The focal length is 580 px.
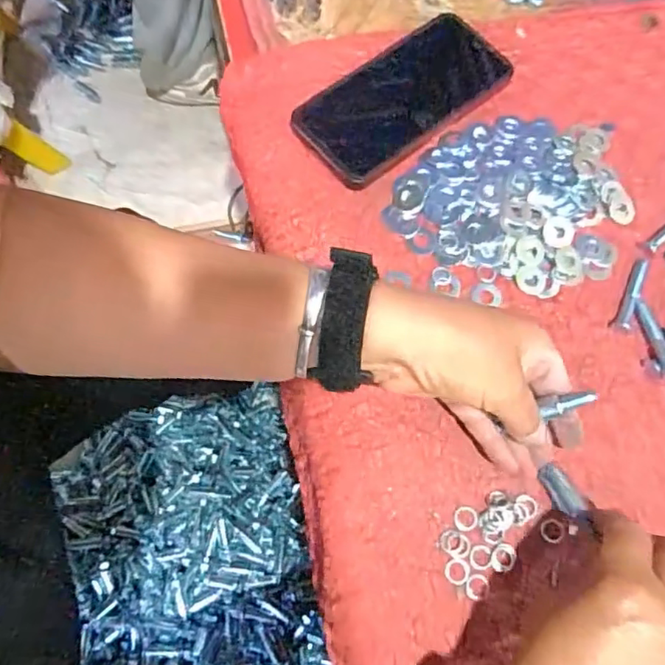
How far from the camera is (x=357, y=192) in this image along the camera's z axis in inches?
16.39

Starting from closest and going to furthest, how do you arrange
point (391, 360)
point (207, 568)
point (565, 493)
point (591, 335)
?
1. point (391, 360)
2. point (565, 493)
3. point (591, 335)
4. point (207, 568)

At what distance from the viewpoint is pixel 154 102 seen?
984 millimetres

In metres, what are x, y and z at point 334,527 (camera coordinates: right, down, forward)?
(0.001, 0.119, 0.352)

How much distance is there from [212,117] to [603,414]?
816mm

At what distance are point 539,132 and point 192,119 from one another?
70.3 cm

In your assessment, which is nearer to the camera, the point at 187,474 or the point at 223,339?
the point at 223,339

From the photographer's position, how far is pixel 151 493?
0.713m

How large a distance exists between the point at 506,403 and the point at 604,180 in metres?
0.232

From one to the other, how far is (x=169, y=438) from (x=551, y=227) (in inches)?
22.89

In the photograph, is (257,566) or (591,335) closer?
(591,335)

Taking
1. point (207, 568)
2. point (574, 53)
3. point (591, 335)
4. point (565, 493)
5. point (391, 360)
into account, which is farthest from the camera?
point (207, 568)

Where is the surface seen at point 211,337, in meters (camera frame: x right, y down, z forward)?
(-0.061, 0.002, 0.293)

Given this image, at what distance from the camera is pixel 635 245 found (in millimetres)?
414

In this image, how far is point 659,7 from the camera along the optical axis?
0.487 metres

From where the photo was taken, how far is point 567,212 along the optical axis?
0.410 m

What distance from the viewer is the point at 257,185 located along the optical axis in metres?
0.428

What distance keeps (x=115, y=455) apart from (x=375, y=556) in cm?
53.3

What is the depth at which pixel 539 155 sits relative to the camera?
1.396 ft

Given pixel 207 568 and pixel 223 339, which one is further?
pixel 207 568

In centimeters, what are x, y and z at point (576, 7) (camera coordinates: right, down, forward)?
(20.7, -27.6, 48.8)

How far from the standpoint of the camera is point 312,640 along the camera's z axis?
685 mm

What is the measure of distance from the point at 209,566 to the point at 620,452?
47.4 centimetres
